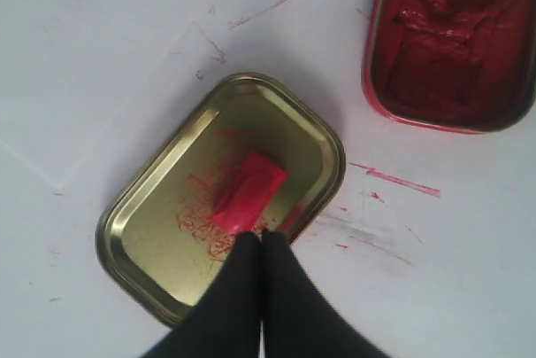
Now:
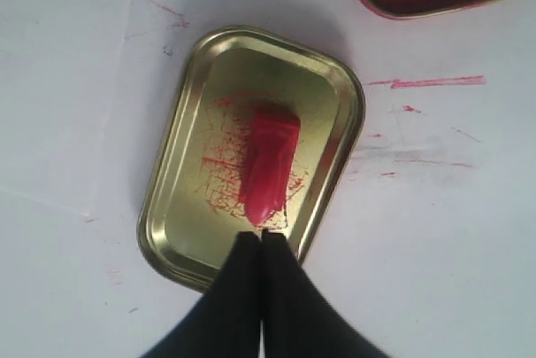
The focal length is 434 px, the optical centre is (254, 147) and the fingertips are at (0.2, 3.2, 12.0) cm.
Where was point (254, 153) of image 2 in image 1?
[243, 179]
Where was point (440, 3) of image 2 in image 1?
[425, 118]
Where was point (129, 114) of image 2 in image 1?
[142, 112]
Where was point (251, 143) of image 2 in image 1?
[240, 173]
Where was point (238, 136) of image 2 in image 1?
[228, 166]
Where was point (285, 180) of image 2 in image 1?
[258, 213]
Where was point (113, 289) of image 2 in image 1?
[46, 270]
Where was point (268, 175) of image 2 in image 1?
[250, 200]
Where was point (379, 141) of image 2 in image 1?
[343, 214]
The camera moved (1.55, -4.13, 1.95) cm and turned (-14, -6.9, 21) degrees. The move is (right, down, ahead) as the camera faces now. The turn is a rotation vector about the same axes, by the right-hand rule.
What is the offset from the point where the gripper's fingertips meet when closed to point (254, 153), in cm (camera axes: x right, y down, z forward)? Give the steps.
Match in image 1: (243, 179)
Lens distortion: small
With the camera's turn undone = (243, 179) rotated by (14, 6.9, -21) degrees = (288, 67)
Shift in y = 67 − 153 = -86 px
Pixels from centre = 67 − 147 = -80 px
Depth = (focal length × move down − pixels from centre × move ahead) / shift = (434 × (-4.13) − (-80) × 1.95) / (-86) = (-1792.42 − (-156)) / (-86) = -1636.42 / (-86) = 19.0 cm
Right of the camera = (x − centre x) × depth / focal length = (254 − 254) × 19.0 / 434 = 0.0 cm
Down from the camera = (y − centre y) × depth / focal length = (153 − 147) × 19.0 / 434 = 0.3 cm
Offset = (right, down, depth) − fingertips = (0.0, 0.3, 19.0) − (0.2, 3.2, 12.0) = (-0.2, -2.9, 7.0) cm
If I closed now, would that point be between the fingertips? no
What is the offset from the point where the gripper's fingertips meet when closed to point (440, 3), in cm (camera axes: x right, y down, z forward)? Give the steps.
Match in image 1: (425, 118)
Lens distortion: small
With the camera's turn undone = (425, 118) rotated by (14, 6.9, -21) degrees = (456, -74)
Shift in y = -74 − 3 = -77 px
Pixels from centre = -74 − 147 = -221 px
Depth = (focal length × move down − pixels from centre × move ahead) / shift = (434 × (-4.13) − (-221) × 1.95) / (-77) = (-1792.42 − (-430.95)) / (-77) = -1361.47 / (-77) = 17.7 cm
Right of the camera = (x − centre x) × depth / focal length = (440 − 254) × 17.7 / 434 = 7.6 cm
Down from the camera = (y − centre y) × depth / focal length = (3 − 147) × 17.7 / 434 = -5.9 cm
Offset = (right, down, depth) − fingertips = (7.6, -5.9, 17.7) − (0.2, 3.2, 12.0) = (7.4, -9.1, 5.7) cm
If I closed now, would that point be between the fingertips? no
